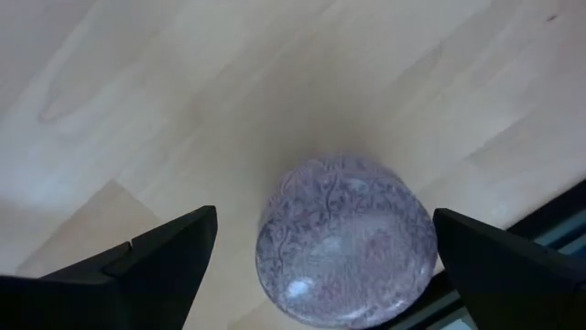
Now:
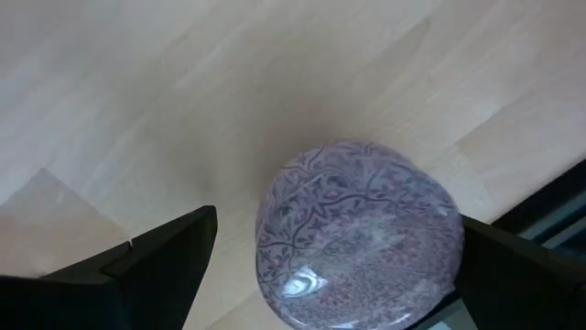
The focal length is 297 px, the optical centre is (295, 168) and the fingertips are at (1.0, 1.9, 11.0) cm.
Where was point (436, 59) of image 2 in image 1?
[448, 81]
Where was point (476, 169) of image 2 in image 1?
[489, 179]
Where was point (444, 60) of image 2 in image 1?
[455, 82]
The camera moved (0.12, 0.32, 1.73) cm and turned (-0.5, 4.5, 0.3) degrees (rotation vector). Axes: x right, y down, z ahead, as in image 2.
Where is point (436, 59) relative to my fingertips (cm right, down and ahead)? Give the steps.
Match in image 1: (448, 81)
Lens distortion: small
Corrected for the turn = (448, 81) rotated by (0.5, -4.5, -0.3) degrees = (419, 81)
Shift in y = 81 - 59 = 22 px
Pixels from centre = 81 - 168 = -87 px
Depth = (focal length * move down - pixels from centre * move ahead) / shift = (297 * 0.32 - (-87) * 1.73) / 22 = (95.04 - (-150.51)) / 22 = 245.55 / 22 = 11.2 cm
Right of the camera = (x - centre x) * depth / focal length = (436 - 295) * 11.2 / 297 = 5.3 cm
Down from the camera = (y - centre y) * depth / focal length = (59 - 168) * 11.2 / 297 = -4.1 cm
Offset = (right, down, depth) - fingertips = (5.3, -4.1, 11.2) - (1.0, 1.9, 11.0) = (4.3, -6.0, 0.2) cm
Between the fingers? no
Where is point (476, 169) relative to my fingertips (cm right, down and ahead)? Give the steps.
Match in image 1: (489, 179)
Lens distortion: small
Corrected for the turn = (489, 179) rotated by (0.5, -4.5, -0.3) degrees = (457, 175)
Shift in x = 457 - 476 = -19 px
Pixels from centre = 457 - 295 = 162 px
Depth = (focal length * move right - pixels from centre * move ahead) / shift = (297 * 0.12 - 162 * 1.73) / (-19) = (35.64 - 280.26) / (-19) = -244.62 / (-19) = 12.9 cm
Right of the camera = (x - centre x) * depth / focal length = (476 - 295) * 12.9 / 297 = 7.9 cm
Down from the camera = (y - centre y) * depth / focal length = (169 - 168) * 12.9 / 297 = 0.0 cm
Offset = (right, down, depth) - fingertips = (7.9, 0.0, 12.9) - (1.0, 1.9, 11.0) = (6.9, -1.9, 1.9) cm
Between the fingers? no
